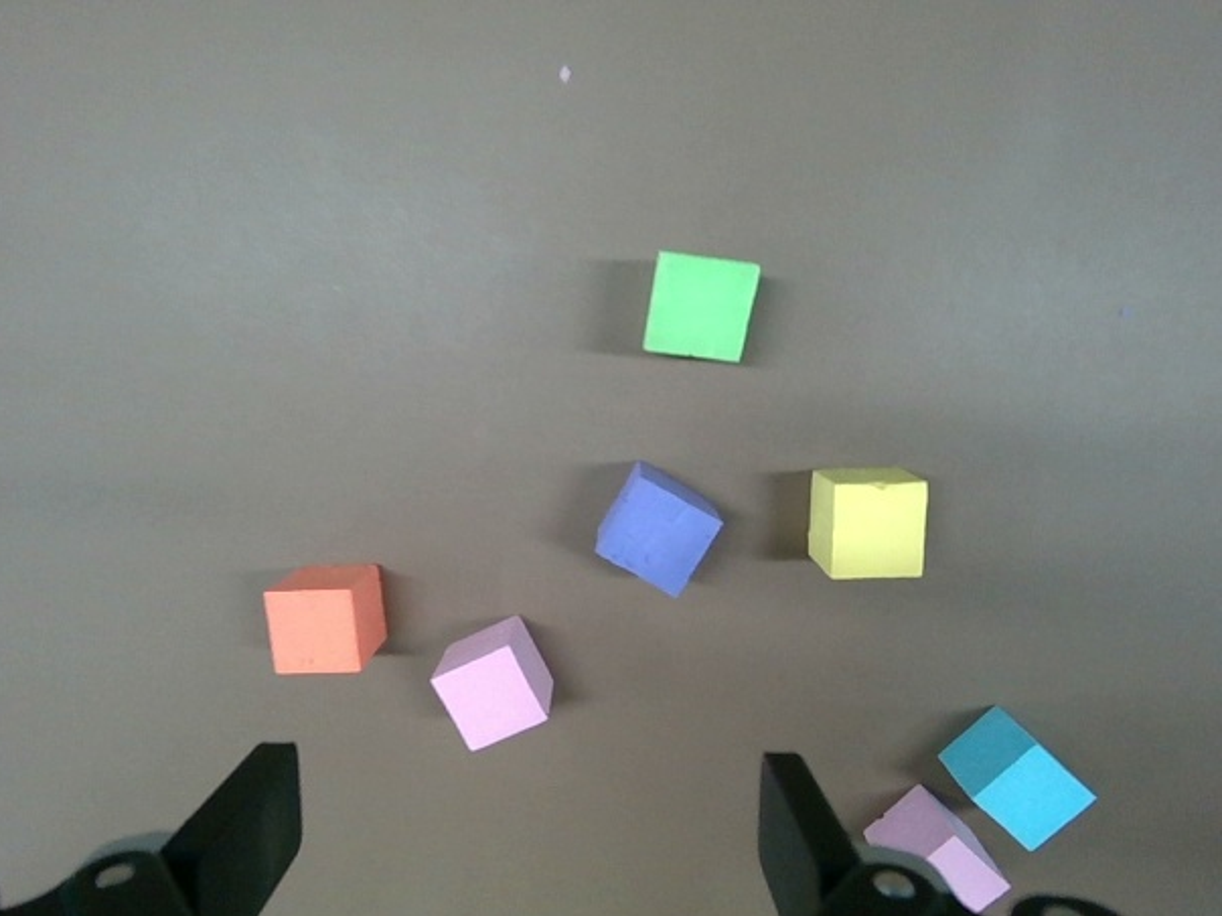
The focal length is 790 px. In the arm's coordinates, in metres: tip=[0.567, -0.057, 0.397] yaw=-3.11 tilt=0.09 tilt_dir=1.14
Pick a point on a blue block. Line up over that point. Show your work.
Blue block: at (657, 531)
Where the gripper would land: (589, 485)
Offset right in the image ≈ 0.045 m
Offset up in the image ≈ -0.021 m
Image right, in the arm's axes = (cos(yaw), sin(yaw)) = (cos(-3.11), sin(-3.11)) = (-1.000, -0.032)
Image up, in the arm's axes = (-sin(yaw), cos(yaw)) = (0.032, -1.000)
Move = offset right · image right + offset up · image up = 0.045 · (-1.000, -0.032) + (-0.021) · (0.032, -1.000) = (-0.046, 0.020) m
Target = tip + move = (0.567, -0.057) + (-0.046, 0.020) = (0.521, -0.037) m
Length of the move = √((-0.046)² + 0.020²) = 0.050 m
Lined up to begin with (within 0.02 m)? 0.050 ≥ 0.02, so no
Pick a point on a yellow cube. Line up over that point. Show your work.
Yellow cube: at (868, 511)
Where the gripper would land: (589, 485)
Offset right in the image ≈ 0.180 m
Offset up in the image ≈ -0.010 m
Image right, in the arm's axes = (cos(yaw), sin(yaw)) = (cos(-3.11), sin(-3.11)) = (-1.000, -0.032)
Image up, in the arm's axes = (-sin(yaw), cos(yaw)) = (0.032, -1.000)
Move = offset right · image right + offset up · image up = 0.180 · (-1.000, -0.032) + (-0.010) · (0.032, -1.000) = (-0.180, 0.004) m
Target = tip + move = (0.567, -0.057) + (-0.180, 0.004) = (0.387, -0.053) m
Length of the move = √((-0.180)² + 0.004²) = 0.180 m
Lined up to begin with (within 0.02 m)? 0.180 ≥ 0.02, so no
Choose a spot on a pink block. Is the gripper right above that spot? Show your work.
Pink block: at (495, 683)
Where the gripper would land: (589, 485)
Offset right in the image ≈ -0.064 m
Offset up in the image ≈ -0.126 m
Image right, in the arm's axes = (cos(yaw), sin(yaw)) = (cos(-3.11), sin(-3.11)) = (-1.000, -0.032)
Image up, in the arm's axes = (-sin(yaw), cos(yaw)) = (0.032, -1.000)
Move = offset right · image right + offset up · image up = -0.064 · (-1.000, -0.032) + (-0.126) · (0.032, -1.000) = (0.060, 0.128) m
Target = tip + move = (0.567, -0.057) + (0.060, 0.128) = (0.627, 0.071) m
Length of the move = √(0.060² + 0.128²) = 0.141 m
Lined up (within 0.02 m)? 0.141 ≥ 0.02, so no
